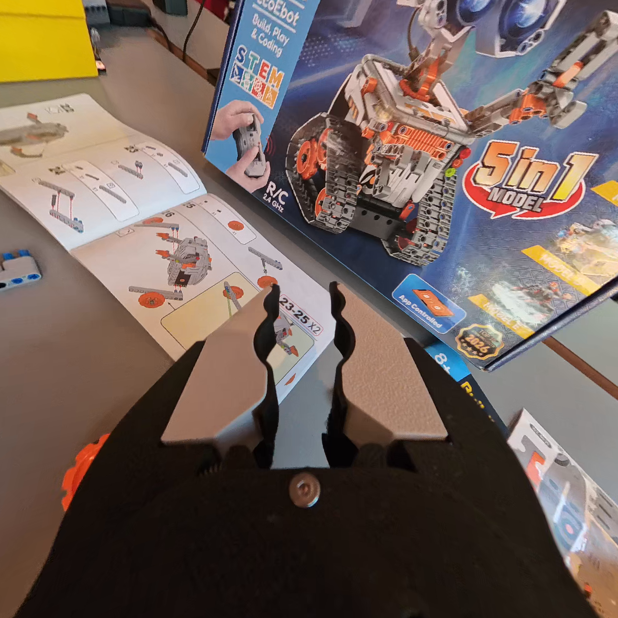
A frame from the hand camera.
Input: Estimate the true distance between the point at x=494, y=447 and the point at x=258, y=138.
Output: roughly 25.1 centimeters
Input: I'd like the distance from the camera to the point at x=611, y=239.
Output: roughly 14.8 centimeters
Input: The point at x=347, y=407 — depth?
Output: roughly 7.1 centimeters
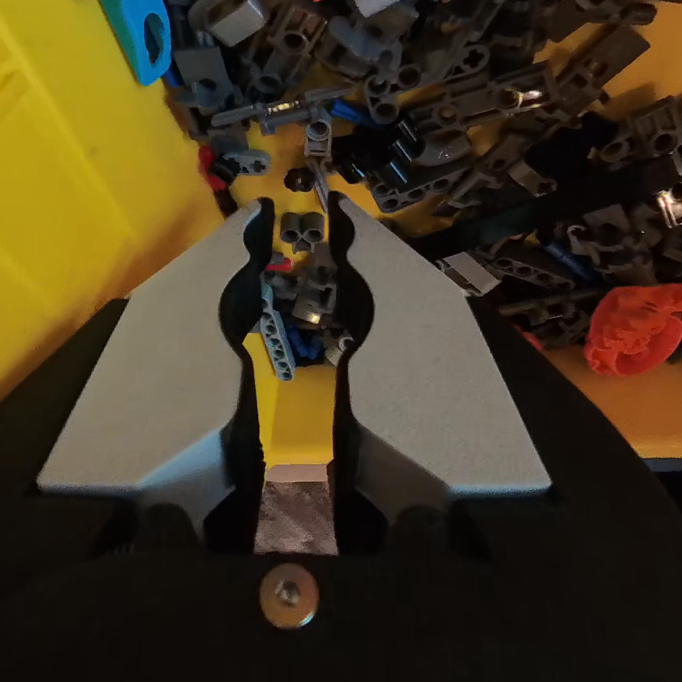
Input: Estimate the true distance between the point at x=561, y=595 and the point at x=457, y=432.
Output: roughly 2.1 centimeters
Input: I'd like the distance from the camera to the point at x=615, y=65.
Output: roughly 12.2 centimeters
Input: The point at x=616, y=499 — depth?
Output: roughly 7.0 centimeters
